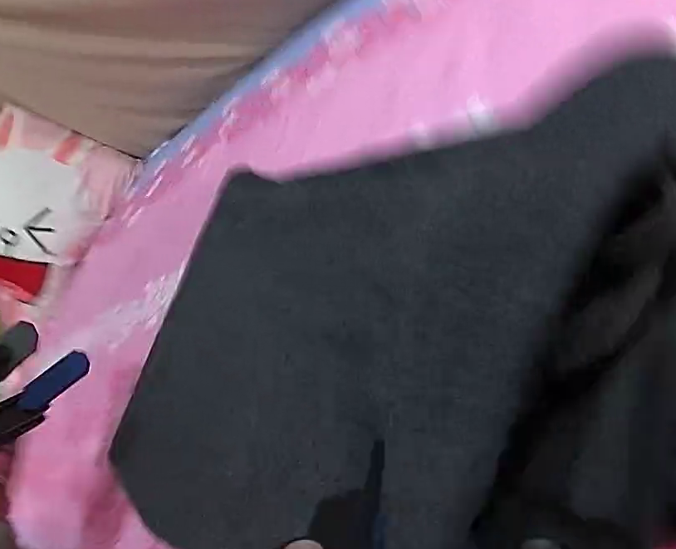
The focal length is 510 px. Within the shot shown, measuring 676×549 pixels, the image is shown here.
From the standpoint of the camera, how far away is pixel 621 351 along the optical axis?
0.11 m

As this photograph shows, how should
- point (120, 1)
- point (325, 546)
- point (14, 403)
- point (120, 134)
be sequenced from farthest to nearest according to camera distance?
1. point (120, 134)
2. point (120, 1)
3. point (14, 403)
4. point (325, 546)

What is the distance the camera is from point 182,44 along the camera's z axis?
61.7cm

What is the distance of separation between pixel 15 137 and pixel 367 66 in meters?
0.76

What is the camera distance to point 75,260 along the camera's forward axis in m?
0.86

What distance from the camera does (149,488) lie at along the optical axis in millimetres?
239

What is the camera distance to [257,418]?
20.7cm

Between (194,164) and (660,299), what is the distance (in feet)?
1.98

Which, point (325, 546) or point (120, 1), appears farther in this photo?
point (120, 1)

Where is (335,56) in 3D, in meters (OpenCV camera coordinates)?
(-0.009, -0.217, 0.481)

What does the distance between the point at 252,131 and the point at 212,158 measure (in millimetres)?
85

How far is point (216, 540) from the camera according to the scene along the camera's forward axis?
0.19 metres

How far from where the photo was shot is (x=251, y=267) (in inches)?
10.77

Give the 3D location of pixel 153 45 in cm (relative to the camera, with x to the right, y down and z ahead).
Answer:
(-26.0, -31.1, 61.6)

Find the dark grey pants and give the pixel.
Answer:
(427, 312)

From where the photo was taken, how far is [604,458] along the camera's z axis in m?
0.10

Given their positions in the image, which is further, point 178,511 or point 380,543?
point 178,511

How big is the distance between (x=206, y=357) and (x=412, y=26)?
303 mm
